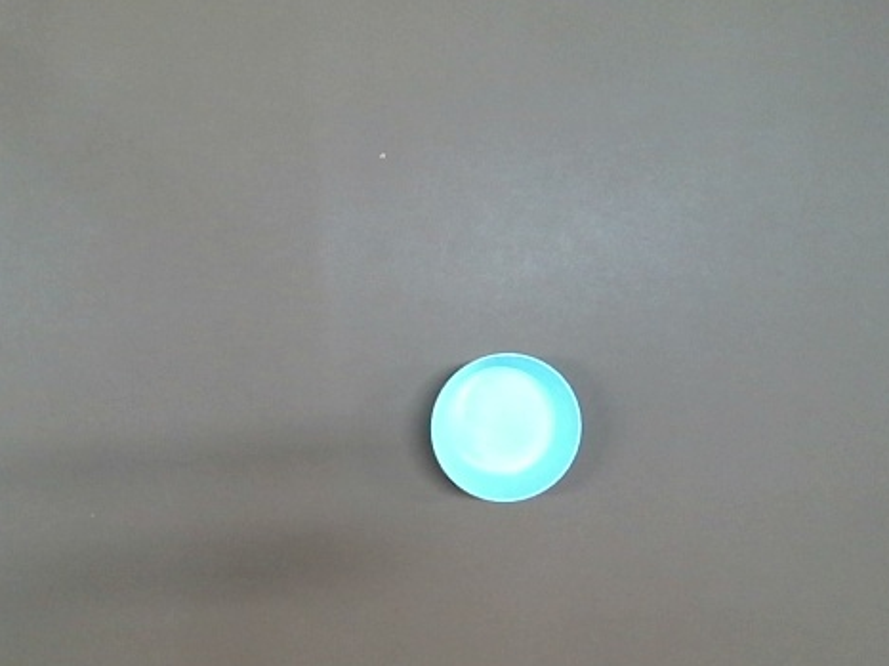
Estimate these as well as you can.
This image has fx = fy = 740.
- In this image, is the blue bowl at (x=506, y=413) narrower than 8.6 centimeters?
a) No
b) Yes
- a)
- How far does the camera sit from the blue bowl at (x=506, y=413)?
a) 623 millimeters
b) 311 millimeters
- a)
